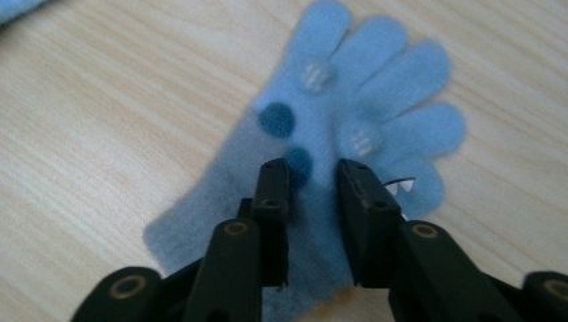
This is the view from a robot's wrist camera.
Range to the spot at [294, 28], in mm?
116 mm
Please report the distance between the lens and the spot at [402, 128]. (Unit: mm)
94 mm
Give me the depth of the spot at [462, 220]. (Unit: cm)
10.9 cm
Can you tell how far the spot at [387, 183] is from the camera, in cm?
9.2 cm
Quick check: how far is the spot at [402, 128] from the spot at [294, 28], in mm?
59 mm
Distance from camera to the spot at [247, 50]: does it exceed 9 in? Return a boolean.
False
